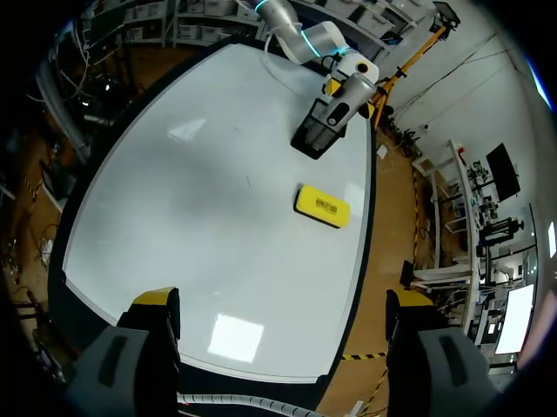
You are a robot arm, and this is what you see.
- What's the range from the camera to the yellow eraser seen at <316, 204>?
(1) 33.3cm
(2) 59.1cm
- 1
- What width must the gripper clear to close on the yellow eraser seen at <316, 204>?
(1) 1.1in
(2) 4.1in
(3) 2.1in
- 3
